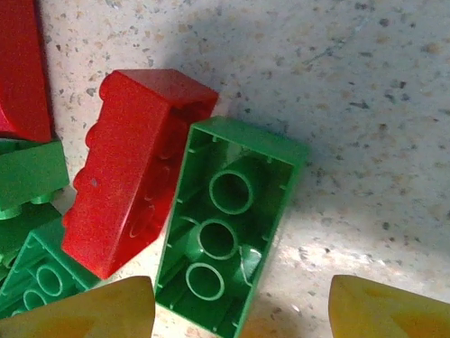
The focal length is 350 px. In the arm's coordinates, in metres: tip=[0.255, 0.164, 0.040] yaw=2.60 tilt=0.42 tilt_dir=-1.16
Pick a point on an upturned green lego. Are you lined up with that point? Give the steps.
Upturned green lego: pixel (229, 223)
Where the gripper would land: (253, 274)
Offset right in the picture ~ -0.007 m
Offset up in the picture ~ 0.016 m
Picture right, in the arm's axes = (cos(yaw), sin(yaw)) = (cos(2.60), sin(2.60)) = (-0.857, 0.516)
Picture up, in the arm's axes = (-sin(yaw), cos(yaw)) = (-0.516, -0.857)
Move = offset right * picture right + offset up * picture up = -0.007 * (-0.857, 0.516) + 0.016 * (-0.516, -0.857) = (-0.002, -0.017) m
Target = tip + move = (0.255, 0.164) + (-0.002, -0.017) = (0.253, 0.147) m
Distance to move = sqrt((-0.002)**2 + (-0.017)**2) = 0.017 m
Lined up (within 0.02 m)? 0.017 < 0.02, so yes
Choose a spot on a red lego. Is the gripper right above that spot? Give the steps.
Red lego: pixel (140, 177)
Where the gripper would land: (253, 274)
Offset right in the picture ~ -0.029 m
Offset up in the picture ~ 0.029 m
Picture right, in the arm's axes = (cos(yaw), sin(yaw)) = (cos(2.60), sin(2.60)) = (-0.857, 0.516)
Picture up, in the arm's axes = (-sin(yaw), cos(yaw)) = (-0.516, -0.857)
Move = offset right * picture right + offset up * picture up = -0.029 * (-0.857, 0.516) + 0.029 * (-0.516, -0.857) = (0.010, -0.040) m
Target = tip + move = (0.255, 0.164) + (0.010, -0.040) = (0.265, 0.124) m
Distance to move = sqrt(0.010**2 + (-0.040)**2) = 0.041 m
Lined up (within 0.02 m)? 0.041 >= 0.02, so no
